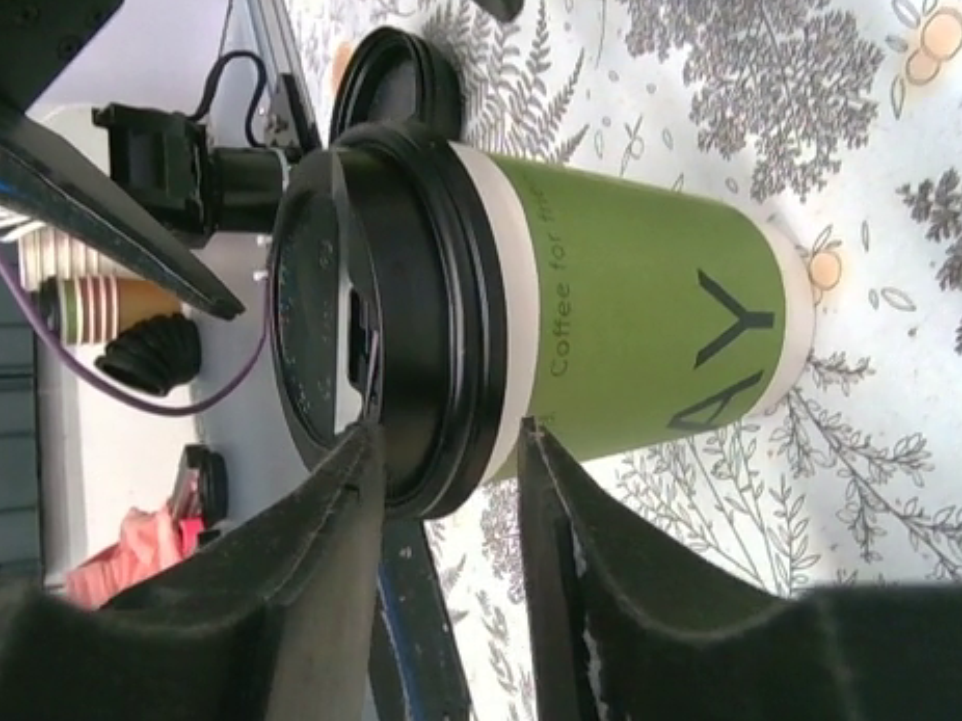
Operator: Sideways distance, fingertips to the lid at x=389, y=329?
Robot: left: 1.1 cm
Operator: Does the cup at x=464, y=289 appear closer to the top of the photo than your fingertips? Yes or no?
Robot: yes
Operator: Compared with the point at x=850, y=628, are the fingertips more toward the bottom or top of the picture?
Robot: top
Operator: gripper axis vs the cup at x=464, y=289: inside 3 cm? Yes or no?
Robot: yes
